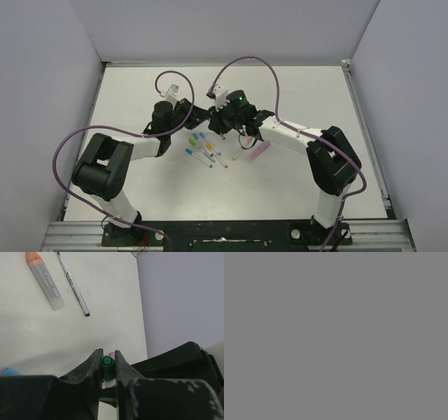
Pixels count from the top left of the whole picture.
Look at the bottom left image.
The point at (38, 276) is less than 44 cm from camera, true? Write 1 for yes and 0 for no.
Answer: 1
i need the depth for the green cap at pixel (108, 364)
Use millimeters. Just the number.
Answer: 121
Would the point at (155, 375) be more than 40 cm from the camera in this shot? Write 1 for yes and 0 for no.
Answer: 0
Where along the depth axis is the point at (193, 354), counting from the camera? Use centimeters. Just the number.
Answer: 13.5
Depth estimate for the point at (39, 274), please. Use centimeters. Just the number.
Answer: 20.6
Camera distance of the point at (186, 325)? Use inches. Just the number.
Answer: 26.4
